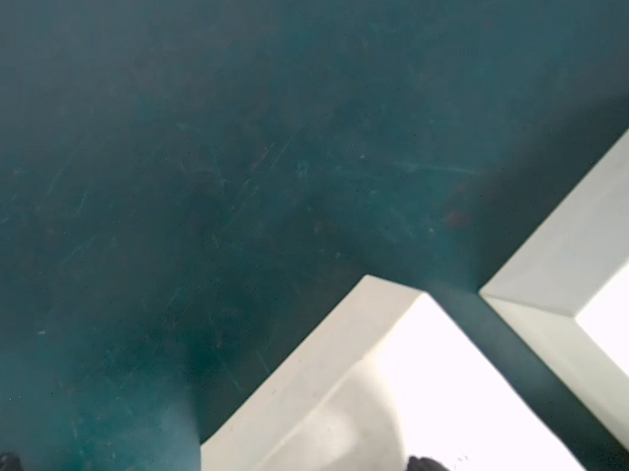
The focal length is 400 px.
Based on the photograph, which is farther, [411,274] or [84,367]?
[411,274]

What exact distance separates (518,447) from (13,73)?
0.17m

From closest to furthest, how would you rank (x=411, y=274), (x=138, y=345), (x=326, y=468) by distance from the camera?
(x=326, y=468) → (x=138, y=345) → (x=411, y=274)

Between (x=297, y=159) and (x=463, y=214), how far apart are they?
57mm

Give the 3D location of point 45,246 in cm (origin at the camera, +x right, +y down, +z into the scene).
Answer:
(-8.6, 0.3, 11.1)

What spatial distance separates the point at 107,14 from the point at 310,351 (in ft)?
0.38

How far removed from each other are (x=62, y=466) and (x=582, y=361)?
16.1 centimetres

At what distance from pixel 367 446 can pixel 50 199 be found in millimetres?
113

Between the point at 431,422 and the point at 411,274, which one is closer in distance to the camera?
the point at 431,422

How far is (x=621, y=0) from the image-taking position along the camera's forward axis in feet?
0.52

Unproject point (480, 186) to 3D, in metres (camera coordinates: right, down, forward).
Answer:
(0.051, -0.014, 0.148)

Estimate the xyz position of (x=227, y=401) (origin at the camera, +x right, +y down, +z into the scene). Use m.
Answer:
(-0.029, 0.052, 0.126)

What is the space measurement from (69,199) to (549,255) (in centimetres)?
14.7

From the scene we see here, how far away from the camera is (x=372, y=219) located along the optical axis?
13.8cm

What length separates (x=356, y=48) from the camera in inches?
5.37

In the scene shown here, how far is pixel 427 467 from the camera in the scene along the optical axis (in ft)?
0.31

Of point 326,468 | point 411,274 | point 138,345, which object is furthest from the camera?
point 411,274

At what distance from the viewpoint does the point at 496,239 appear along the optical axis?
14.9cm

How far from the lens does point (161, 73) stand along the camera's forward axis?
0.395 ft

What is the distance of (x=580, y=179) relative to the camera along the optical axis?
0.16m

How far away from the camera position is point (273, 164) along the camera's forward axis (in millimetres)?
130

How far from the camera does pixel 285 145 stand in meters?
0.13
